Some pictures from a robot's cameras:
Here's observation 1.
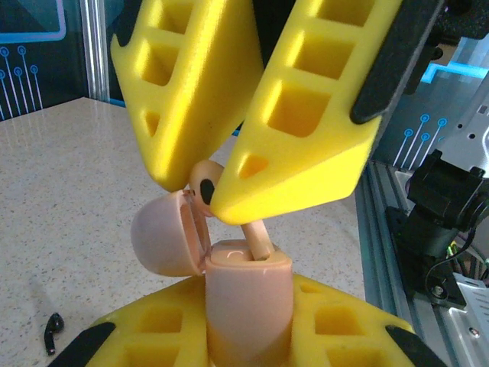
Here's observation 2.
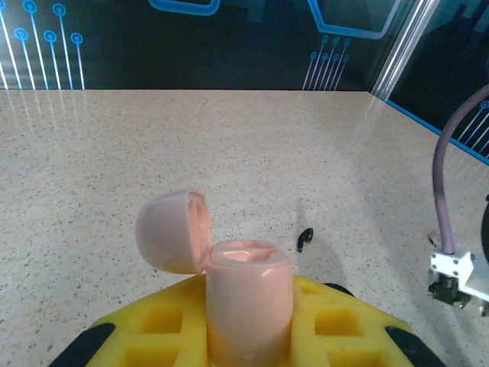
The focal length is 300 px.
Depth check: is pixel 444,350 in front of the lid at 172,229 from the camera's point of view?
no
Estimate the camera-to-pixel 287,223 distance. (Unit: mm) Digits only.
367
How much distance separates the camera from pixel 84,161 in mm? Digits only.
380
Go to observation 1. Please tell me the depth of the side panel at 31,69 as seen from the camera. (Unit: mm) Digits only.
623
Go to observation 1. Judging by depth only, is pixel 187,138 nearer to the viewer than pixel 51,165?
yes
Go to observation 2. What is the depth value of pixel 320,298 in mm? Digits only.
70
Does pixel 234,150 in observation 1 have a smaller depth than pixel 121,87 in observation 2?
yes
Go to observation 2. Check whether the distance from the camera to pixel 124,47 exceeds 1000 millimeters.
no
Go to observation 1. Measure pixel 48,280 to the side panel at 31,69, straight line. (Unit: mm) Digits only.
530
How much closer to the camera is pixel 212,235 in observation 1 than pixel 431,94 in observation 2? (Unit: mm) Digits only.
367
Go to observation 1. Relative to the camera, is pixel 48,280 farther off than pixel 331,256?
no
